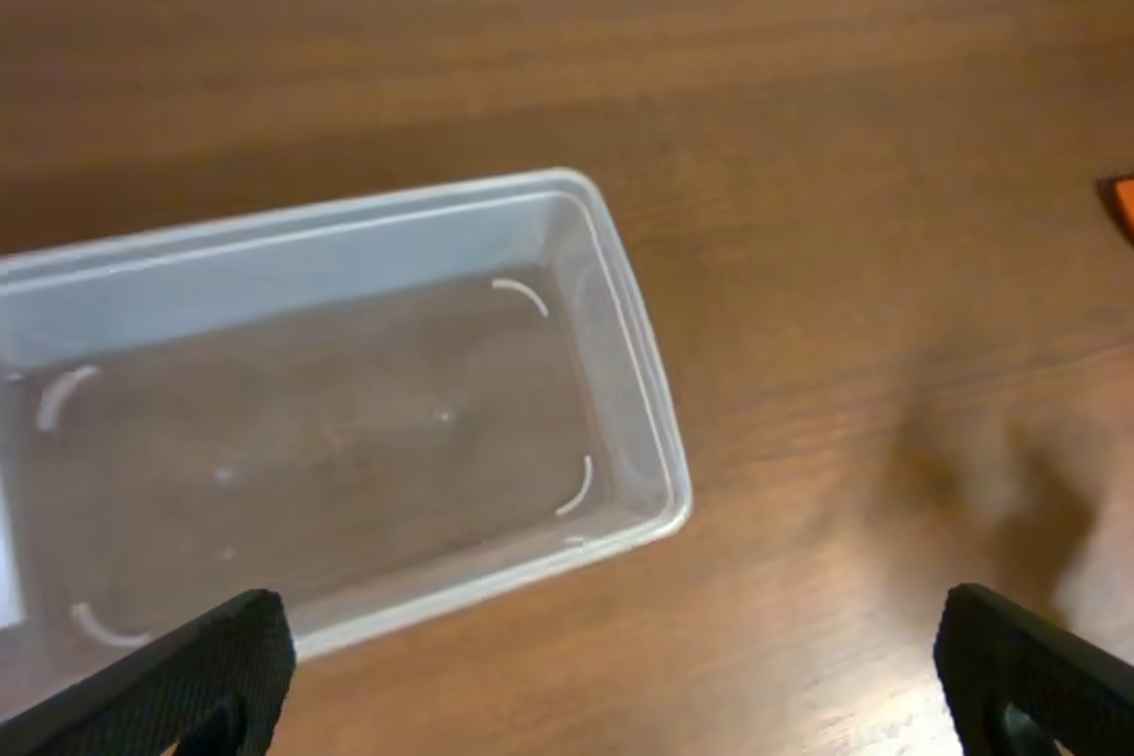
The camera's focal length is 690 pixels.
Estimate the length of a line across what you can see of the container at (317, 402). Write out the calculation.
Physical span ~ 18.8 cm
Opposite edges: (222, 223), (325, 650)
Span in the image = sqrt((325 - 222)**2 + (650 - 223)**2) = 439 px
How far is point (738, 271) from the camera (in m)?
0.47
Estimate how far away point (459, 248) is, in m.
0.38
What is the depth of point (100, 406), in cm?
36.0
